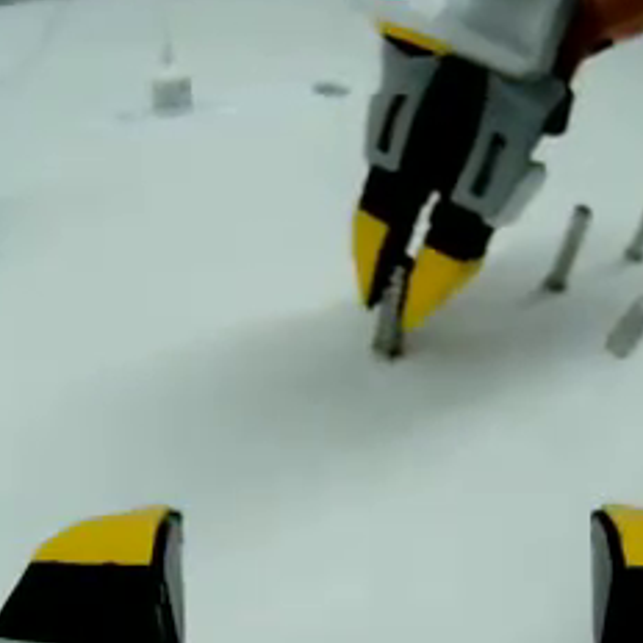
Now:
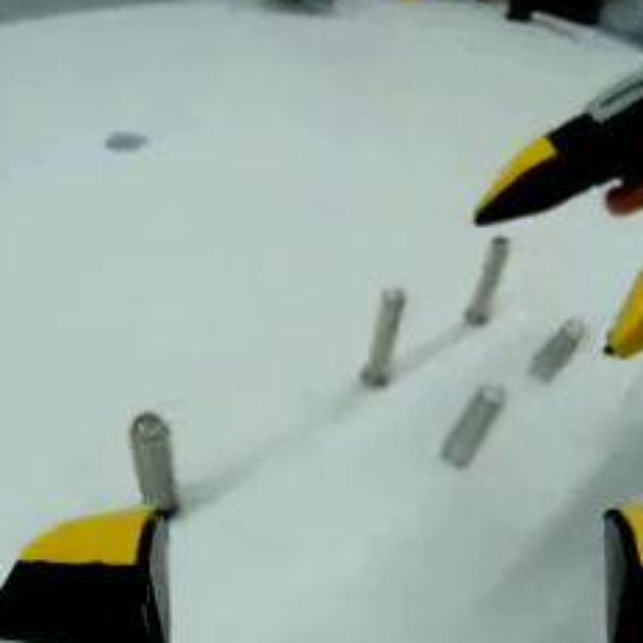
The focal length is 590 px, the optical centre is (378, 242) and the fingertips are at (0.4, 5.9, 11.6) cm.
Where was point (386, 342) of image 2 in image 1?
[569, 256]
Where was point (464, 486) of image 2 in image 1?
[617, 385]
